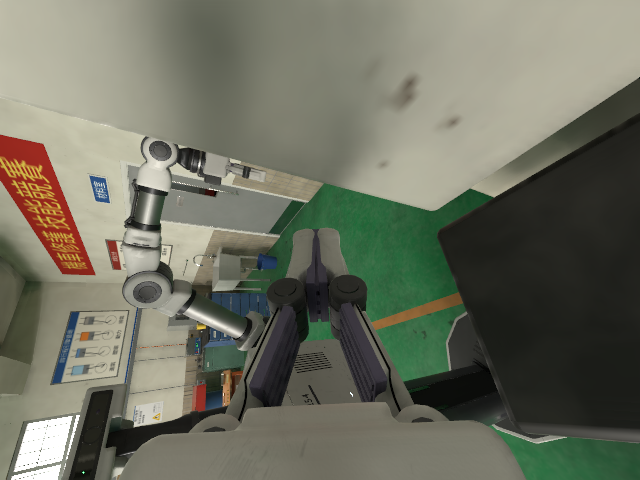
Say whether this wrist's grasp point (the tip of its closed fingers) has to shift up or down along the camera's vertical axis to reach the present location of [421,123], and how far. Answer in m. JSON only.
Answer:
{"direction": "up", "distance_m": 0.066}

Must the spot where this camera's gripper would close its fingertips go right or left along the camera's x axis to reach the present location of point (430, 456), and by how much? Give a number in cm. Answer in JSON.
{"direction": "right", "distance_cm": 2.0}

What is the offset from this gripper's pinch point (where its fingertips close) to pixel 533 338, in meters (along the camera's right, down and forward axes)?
(0.133, 0.049, 0.024)

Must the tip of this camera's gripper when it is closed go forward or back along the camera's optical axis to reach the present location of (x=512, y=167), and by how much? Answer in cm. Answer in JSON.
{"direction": "forward", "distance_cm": 28.6}

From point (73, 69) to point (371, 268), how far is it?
236.1 centimetres

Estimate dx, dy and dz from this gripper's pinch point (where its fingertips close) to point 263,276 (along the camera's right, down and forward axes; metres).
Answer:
(-1.055, 0.671, 4.712)

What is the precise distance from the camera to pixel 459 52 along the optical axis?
9.6cm

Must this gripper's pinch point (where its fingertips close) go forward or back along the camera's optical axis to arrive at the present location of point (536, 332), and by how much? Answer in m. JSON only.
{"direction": "forward", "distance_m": 0.023}

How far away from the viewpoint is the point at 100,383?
4301 millimetres

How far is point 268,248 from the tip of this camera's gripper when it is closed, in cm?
463.1

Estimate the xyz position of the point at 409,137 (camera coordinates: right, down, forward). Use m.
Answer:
(0.045, -0.051, 0.129)

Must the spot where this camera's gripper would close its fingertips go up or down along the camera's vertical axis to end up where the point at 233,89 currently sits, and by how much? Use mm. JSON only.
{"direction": "up", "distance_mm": 67}

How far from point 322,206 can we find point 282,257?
4.326ft

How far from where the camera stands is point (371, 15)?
0.081m

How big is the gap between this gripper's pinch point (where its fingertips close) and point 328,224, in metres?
2.951

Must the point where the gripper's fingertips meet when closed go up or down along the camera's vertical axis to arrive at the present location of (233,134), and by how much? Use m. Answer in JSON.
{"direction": "up", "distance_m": 0.057}

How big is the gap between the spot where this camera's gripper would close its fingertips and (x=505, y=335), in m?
0.140

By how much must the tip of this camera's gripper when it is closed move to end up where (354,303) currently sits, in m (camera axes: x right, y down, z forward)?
(0.014, 0.012, -0.041)

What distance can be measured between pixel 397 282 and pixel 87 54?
215.4cm

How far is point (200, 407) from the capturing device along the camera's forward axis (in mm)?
4301
